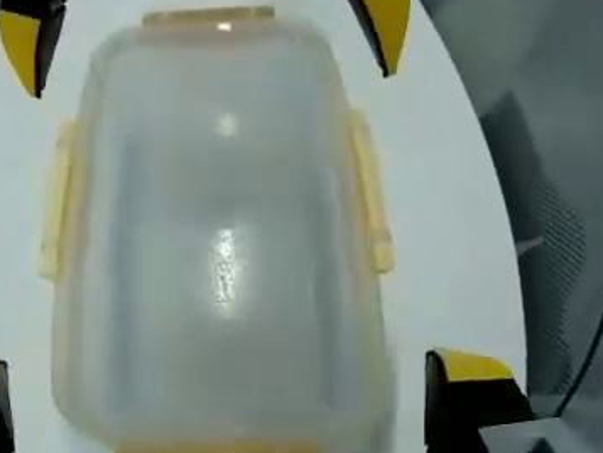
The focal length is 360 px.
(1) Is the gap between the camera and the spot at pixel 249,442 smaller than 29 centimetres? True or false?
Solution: true
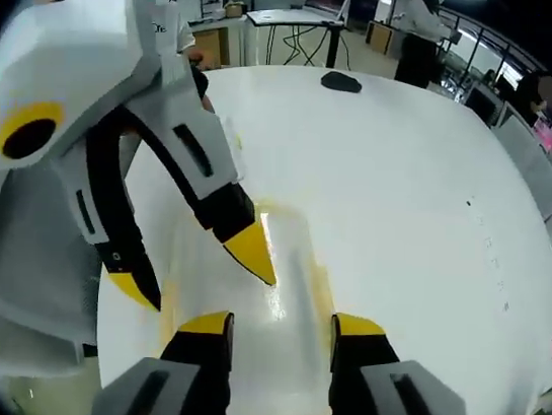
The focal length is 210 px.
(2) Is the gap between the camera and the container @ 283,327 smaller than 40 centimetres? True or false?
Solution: true
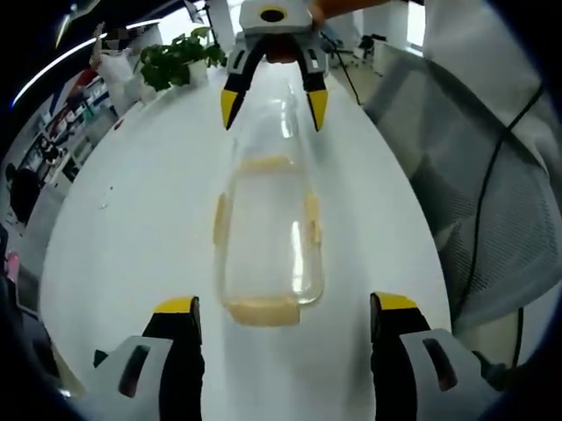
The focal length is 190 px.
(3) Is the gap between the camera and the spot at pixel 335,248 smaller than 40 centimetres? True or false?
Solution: true
